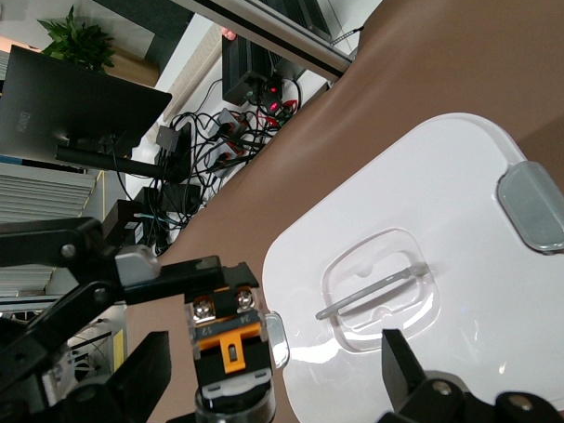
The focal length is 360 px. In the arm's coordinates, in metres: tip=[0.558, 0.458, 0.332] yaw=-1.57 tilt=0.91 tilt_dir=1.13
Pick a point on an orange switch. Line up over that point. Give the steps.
Orange switch: pixel (225, 338)
Going straight down, the gripper lands at: (275, 336)
Error right in the image ≈ 0.007 m (measured parallel to the ground, though from here the point appears left of the landing spot)
Error up in the image ≈ 0.002 m
Image right, in the arm's axes = (cos(yaw), sin(yaw)) = (cos(-1.57), sin(-1.57)) = (0.001, -1.000)
Image up, in the arm's axes = (-sin(yaw), cos(yaw)) = (1.000, 0.001)
Move = error right * image right + error up * image up = 0.007 * (0.001, -1.000) + 0.002 * (1.000, 0.001) = (0.002, -0.007) m
New position = tip + move = (0.558, 0.458) + (0.002, -0.007) = (0.560, 0.451) m
Length of the move = sqrt(0.002^2 + (-0.007)^2) = 0.007 m
Lined up already (within 0.02 m)? 0.007 < 0.02, so yes
